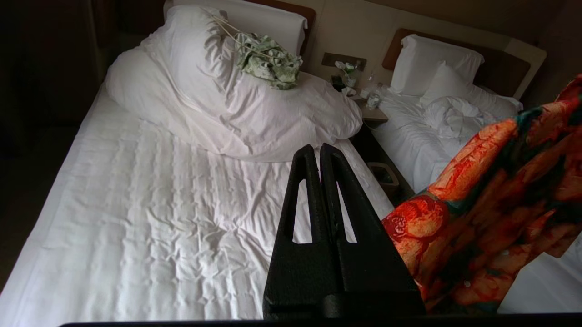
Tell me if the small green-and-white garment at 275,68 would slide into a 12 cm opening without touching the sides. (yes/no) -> No
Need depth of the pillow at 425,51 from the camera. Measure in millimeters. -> 2096 mm
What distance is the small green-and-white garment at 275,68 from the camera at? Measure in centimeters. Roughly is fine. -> 113 cm
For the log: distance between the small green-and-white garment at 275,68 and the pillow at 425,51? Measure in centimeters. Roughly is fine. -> 148 cm
